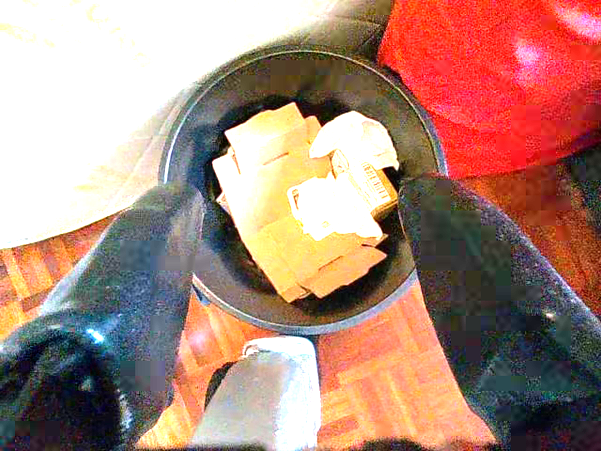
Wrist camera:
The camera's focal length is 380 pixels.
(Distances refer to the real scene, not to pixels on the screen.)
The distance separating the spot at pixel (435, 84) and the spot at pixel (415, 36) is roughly 5.0 cm.
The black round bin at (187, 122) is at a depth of 41.4 cm.
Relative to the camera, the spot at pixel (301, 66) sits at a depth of 42.8 cm.
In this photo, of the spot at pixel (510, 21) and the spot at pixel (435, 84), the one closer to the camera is the spot at pixel (510, 21).
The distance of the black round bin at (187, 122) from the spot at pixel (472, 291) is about 39.9 cm.
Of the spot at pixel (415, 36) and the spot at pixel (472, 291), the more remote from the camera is the spot at pixel (415, 36).
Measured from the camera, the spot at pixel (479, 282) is 6.6 cm away.
